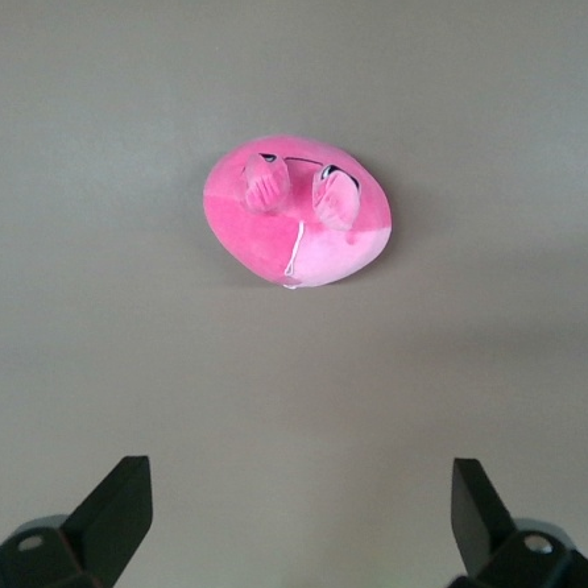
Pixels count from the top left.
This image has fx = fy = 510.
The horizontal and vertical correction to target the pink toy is 2 centimetres to the left and 11 centimetres up.
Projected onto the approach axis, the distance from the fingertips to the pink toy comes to 29 centimetres.
